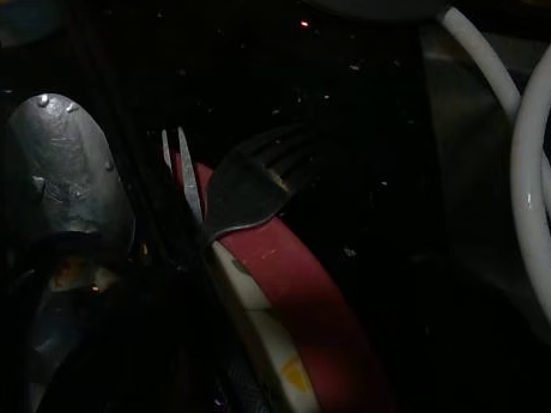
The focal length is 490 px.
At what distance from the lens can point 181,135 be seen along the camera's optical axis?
145mm

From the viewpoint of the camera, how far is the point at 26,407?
9.6cm

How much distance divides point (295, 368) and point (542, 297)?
0.364ft

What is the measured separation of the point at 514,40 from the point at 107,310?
0.862ft

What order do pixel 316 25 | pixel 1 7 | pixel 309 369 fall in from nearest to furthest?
pixel 309 369, pixel 1 7, pixel 316 25

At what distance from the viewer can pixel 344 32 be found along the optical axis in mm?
233

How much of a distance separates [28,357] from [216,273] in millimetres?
47

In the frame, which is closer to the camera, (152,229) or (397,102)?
(152,229)

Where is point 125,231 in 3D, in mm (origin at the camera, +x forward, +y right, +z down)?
(124, -39, 6)

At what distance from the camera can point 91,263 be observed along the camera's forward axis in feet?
0.386

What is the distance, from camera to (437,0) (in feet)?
0.768

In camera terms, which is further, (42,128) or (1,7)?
(1,7)

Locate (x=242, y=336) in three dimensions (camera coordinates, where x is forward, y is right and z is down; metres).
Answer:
(0.111, -0.008, 0.030)

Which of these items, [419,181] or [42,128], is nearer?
[42,128]

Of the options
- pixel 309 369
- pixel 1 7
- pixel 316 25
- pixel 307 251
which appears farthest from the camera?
pixel 316 25

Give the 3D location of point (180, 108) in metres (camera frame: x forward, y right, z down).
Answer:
(0.190, -0.038, -0.039)

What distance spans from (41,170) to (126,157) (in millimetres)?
26

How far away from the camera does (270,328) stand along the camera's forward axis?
0.114 metres

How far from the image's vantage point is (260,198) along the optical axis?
0.459ft

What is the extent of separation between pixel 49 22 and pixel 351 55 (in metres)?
0.131

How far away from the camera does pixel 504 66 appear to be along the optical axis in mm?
259

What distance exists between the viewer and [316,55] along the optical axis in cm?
22.1
